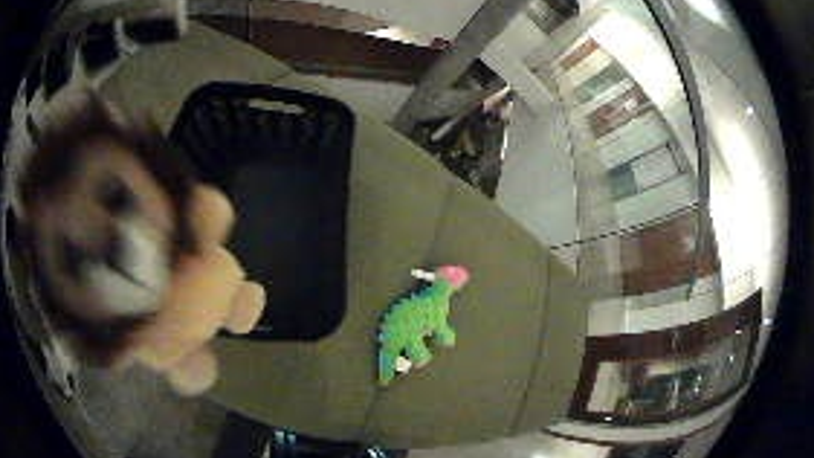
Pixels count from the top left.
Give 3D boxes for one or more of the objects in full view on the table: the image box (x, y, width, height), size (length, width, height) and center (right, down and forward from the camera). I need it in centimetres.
1. green dinosaur toy: [377, 267, 92, 119]; [28.3, 14.5, 6.5]; [2.8, 19.5, 44.5] cm

